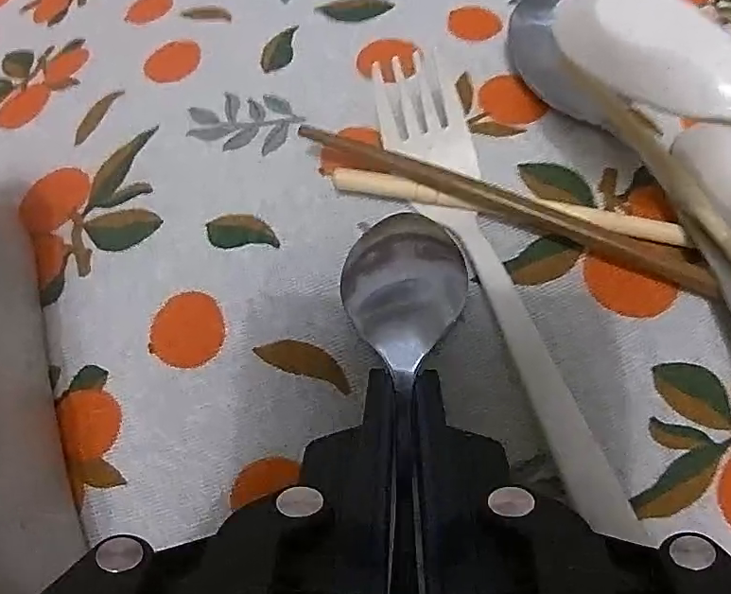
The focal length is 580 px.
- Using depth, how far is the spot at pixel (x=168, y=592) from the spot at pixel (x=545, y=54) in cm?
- Best guess: 16.4 centimeters.
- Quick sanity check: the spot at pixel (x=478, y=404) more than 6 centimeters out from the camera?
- yes
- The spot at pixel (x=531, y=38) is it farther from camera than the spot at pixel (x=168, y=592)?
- yes
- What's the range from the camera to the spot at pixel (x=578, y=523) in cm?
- About 7.4 centimeters from the camera.
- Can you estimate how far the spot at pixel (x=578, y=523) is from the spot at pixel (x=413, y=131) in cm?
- Straight line: 12.2 centimeters.
